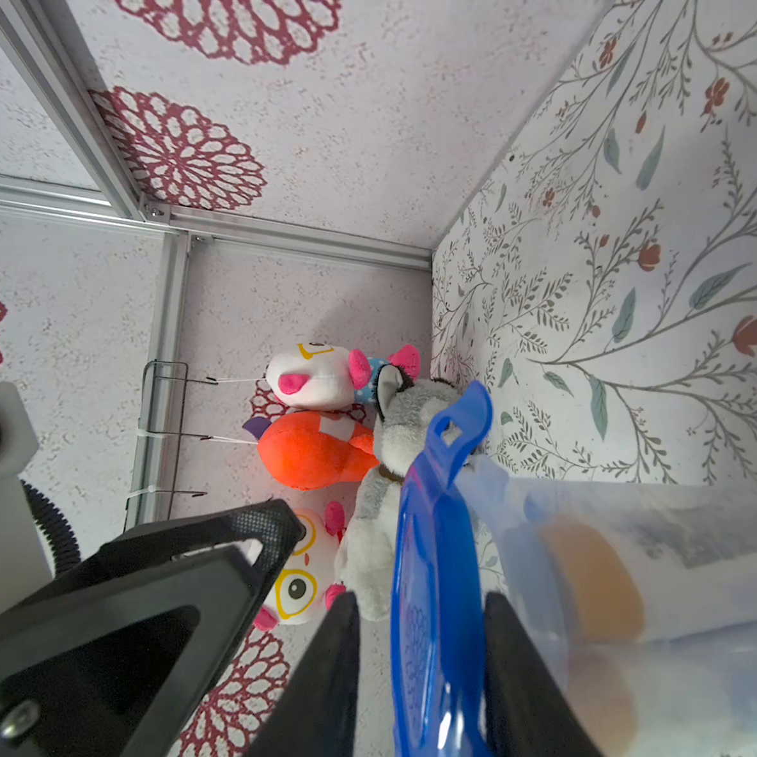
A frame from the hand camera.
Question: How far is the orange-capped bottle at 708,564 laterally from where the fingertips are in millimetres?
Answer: 81 millimetres to the right.

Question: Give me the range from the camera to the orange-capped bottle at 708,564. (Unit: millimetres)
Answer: 122 millimetres.

